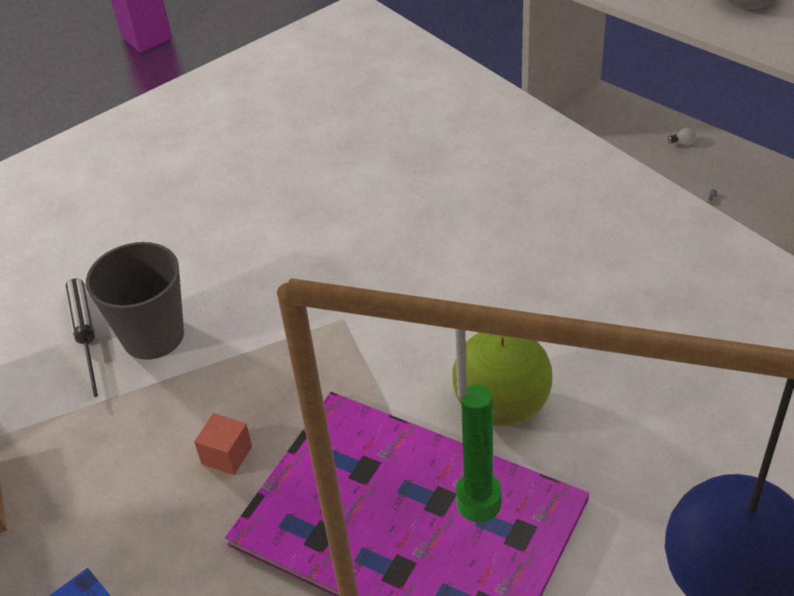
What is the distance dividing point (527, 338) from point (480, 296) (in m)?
0.67

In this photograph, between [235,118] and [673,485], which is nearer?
[673,485]

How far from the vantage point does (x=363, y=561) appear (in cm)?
83.5

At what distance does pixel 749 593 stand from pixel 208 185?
0.87 m

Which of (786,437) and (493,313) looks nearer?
(493,313)

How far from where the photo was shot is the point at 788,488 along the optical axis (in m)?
0.87

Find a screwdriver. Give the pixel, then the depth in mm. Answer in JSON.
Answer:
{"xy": [81, 320], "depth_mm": 1022}

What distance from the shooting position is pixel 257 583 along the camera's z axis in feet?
2.76

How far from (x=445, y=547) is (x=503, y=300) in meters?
0.28

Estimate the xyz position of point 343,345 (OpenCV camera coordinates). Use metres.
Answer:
(-0.049, 0.044, 1.004)

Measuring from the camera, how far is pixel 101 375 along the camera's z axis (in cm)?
99.9

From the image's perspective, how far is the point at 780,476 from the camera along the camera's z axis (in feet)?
2.88

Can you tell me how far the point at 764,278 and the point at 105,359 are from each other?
0.62 m

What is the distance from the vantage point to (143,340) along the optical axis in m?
0.98

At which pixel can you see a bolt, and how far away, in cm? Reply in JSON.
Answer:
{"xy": [478, 458], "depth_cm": 42.3}

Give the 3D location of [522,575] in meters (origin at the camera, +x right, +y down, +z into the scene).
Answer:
(0.094, 0.207, 0.818)

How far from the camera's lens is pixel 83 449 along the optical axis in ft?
3.09

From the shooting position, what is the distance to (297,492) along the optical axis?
88.3cm

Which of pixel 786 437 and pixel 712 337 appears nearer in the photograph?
pixel 786 437
